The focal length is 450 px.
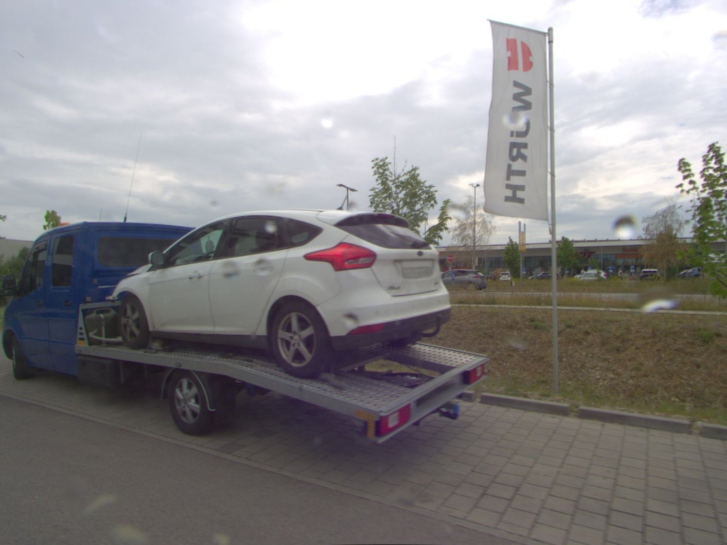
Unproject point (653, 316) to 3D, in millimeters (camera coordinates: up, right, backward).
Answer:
(-1115, 7712, -11511)

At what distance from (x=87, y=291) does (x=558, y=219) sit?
28.8 ft

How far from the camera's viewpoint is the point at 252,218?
14.2 ft

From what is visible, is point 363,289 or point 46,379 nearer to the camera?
point 363,289

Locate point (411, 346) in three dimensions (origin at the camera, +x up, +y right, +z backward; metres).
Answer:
(-0.80, 0.54, -4.98)

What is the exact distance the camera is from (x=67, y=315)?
607 cm

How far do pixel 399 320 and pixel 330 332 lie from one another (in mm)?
558

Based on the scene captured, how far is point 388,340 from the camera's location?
3534 mm

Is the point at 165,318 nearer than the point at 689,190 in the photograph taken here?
Yes

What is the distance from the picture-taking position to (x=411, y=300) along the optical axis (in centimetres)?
373

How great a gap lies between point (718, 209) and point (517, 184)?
3.70m

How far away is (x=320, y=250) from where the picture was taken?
12.2 ft

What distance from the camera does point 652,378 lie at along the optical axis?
31.2 ft

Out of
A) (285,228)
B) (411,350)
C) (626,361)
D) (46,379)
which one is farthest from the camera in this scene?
(626,361)

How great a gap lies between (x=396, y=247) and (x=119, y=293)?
358 cm

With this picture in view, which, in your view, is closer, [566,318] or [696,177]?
[696,177]

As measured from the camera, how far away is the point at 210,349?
4.92m

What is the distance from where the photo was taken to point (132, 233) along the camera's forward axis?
6.48 metres

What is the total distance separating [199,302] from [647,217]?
36485 millimetres

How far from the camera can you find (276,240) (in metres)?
3.92

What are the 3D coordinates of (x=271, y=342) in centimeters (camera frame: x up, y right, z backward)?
(-60, -82, -400)

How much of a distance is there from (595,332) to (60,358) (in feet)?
36.9

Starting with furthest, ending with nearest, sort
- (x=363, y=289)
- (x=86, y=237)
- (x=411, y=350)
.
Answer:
(x=86, y=237) → (x=411, y=350) → (x=363, y=289)
